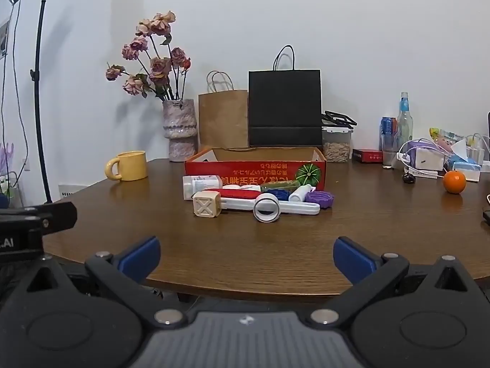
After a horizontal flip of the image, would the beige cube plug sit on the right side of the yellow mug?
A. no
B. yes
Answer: A
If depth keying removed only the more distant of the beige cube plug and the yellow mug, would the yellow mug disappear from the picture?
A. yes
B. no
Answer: A
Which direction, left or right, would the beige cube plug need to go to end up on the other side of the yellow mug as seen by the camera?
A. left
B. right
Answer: A
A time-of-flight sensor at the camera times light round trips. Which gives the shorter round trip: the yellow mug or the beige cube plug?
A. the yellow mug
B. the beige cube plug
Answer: B
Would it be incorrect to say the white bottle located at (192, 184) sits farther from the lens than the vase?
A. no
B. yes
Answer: B
